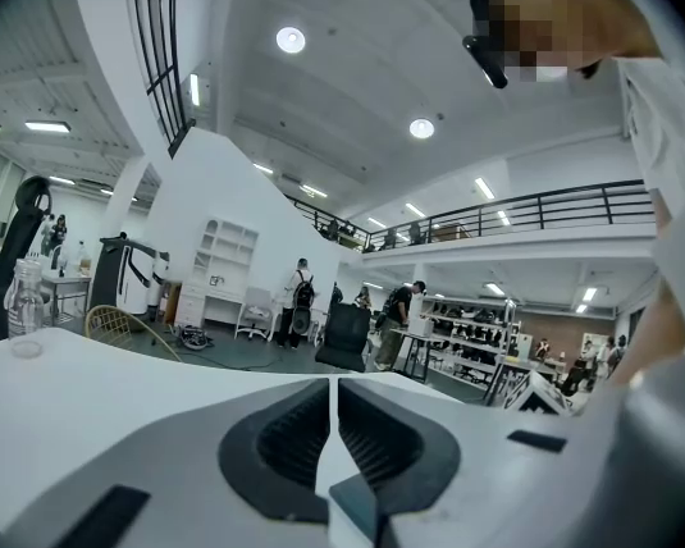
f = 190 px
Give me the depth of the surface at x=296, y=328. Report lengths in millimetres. 3284 mm.
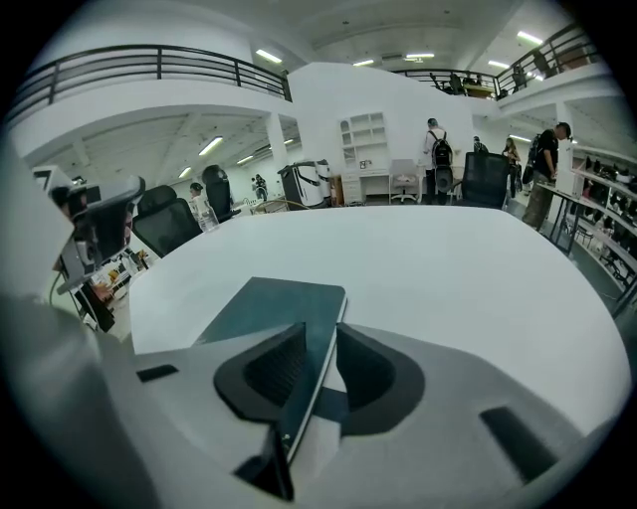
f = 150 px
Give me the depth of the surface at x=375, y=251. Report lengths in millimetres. 244 mm.
